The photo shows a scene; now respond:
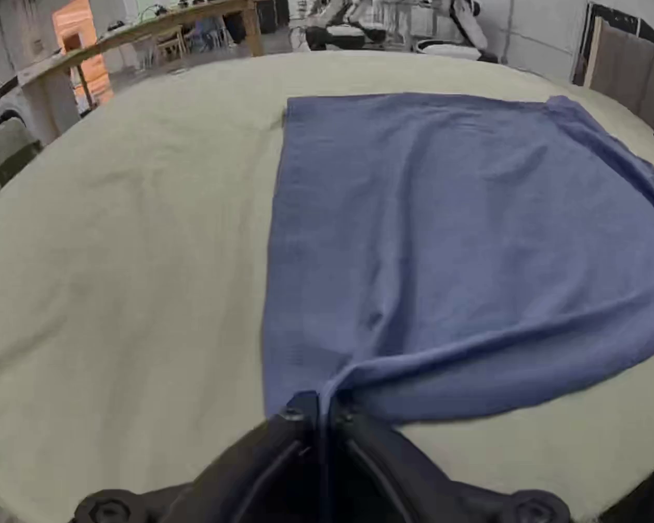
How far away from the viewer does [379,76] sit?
525mm

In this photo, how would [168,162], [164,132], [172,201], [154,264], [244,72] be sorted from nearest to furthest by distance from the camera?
[154,264]
[172,201]
[168,162]
[164,132]
[244,72]

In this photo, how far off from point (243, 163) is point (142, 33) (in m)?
1.763

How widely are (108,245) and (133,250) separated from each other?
34 mm

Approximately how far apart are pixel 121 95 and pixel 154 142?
71.2 cm

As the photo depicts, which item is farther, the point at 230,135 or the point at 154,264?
the point at 230,135

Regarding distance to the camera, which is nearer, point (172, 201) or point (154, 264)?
point (154, 264)

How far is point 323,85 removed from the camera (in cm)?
47.6

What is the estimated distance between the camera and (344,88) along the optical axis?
0.455 m

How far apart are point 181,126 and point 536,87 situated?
88.9 cm

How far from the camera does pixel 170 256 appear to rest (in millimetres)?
194

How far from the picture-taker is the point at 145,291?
17.5 centimetres

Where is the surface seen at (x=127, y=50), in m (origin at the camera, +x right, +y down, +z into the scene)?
(-4.074, -4.387, 4.132)

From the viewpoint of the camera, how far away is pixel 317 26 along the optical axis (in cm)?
278.7

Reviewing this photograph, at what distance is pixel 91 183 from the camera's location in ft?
0.948

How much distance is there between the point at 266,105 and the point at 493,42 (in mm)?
3713

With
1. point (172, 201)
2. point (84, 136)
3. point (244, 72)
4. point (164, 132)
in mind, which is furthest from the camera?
point (244, 72)

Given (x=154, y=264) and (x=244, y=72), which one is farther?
(x=244, y=72)

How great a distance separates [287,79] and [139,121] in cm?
30.8

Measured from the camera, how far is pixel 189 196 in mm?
239

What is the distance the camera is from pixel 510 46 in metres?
2.241

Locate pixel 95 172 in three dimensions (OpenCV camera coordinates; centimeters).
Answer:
(-31.4, -12.3, 31.1)

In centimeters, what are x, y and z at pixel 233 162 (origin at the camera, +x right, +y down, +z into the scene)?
(-9.4, -10.0, 27.7)
